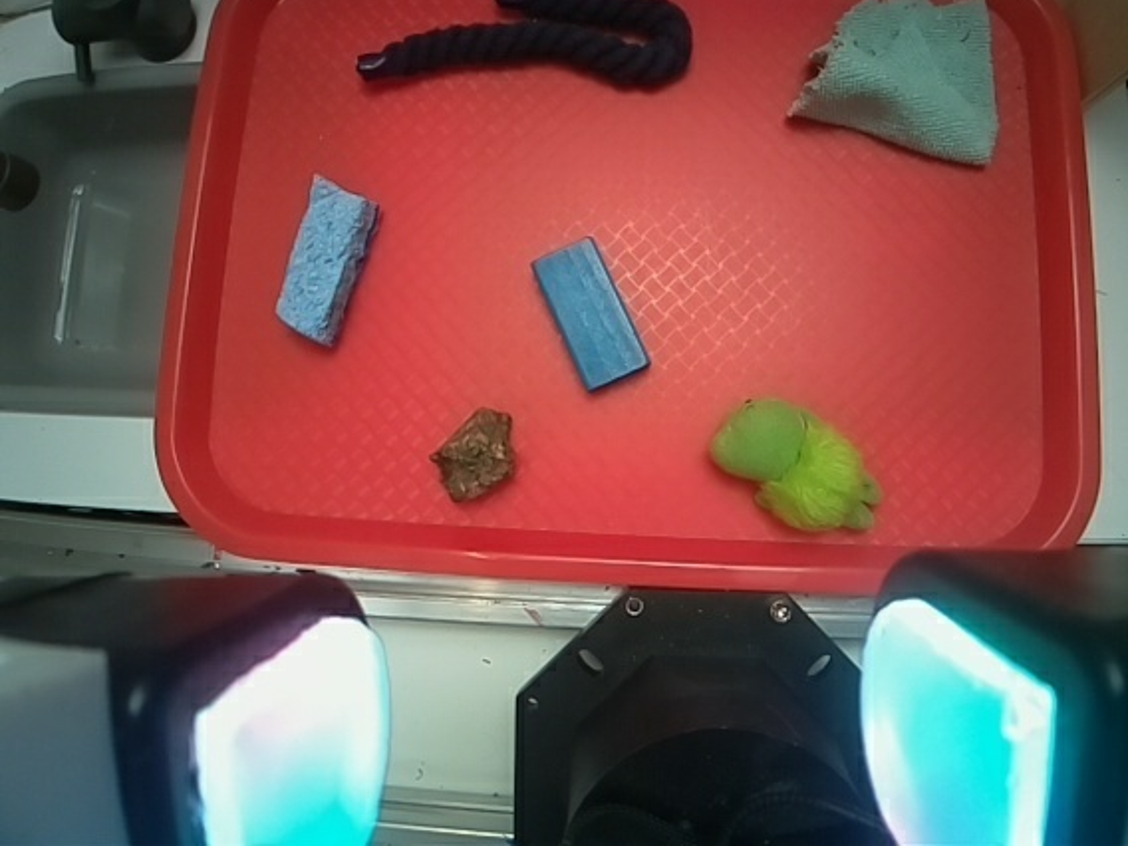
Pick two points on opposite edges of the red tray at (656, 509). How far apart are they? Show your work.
Physical size ≈ 41.5 cm
Opposite edges: (180, 234), (1091, 273)
Apparent size = √((1091 − 180)² + (273 − 234)²) = 912 px
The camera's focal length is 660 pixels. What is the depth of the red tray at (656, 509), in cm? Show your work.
Distance = focal length × physical size / apparent size = 660 × 41.5 / 912 = 30.0 cm
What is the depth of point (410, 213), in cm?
30.8
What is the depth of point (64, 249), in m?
0.317
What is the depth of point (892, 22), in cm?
30.2
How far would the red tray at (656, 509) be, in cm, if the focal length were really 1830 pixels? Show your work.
Distance = focal length × physical size / apparent size = 1830 × 41.5 / 912 = 83.3 cm
